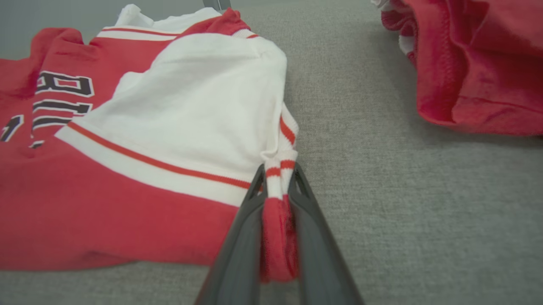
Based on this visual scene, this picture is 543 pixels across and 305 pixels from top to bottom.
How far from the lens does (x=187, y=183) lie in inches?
4.23

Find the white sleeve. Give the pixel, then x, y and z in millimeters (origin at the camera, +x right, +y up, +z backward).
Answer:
(191, 106), at (-50, 29, -129)

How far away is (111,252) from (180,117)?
0.253ft

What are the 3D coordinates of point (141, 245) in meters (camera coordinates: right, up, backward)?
(-0.060, -0.043, -0.096)

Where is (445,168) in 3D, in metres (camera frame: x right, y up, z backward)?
(0.087, -0.008, -0.103)

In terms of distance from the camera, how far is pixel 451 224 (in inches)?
3.52

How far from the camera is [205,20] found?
19.8cm

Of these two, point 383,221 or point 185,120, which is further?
point 185,120

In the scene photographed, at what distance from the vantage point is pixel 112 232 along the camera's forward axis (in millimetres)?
98

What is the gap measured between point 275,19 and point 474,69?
0.202 meters

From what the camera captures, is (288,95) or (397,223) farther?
(288,95)

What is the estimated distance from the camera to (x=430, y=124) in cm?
11.9

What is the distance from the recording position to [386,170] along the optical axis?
10.6 cm

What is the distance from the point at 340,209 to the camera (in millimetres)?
98

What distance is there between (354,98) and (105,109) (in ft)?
0.520

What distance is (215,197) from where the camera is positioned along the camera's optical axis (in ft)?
0.335

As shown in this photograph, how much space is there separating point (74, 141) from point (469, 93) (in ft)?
0.685

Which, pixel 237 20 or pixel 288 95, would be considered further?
pixel 237 20
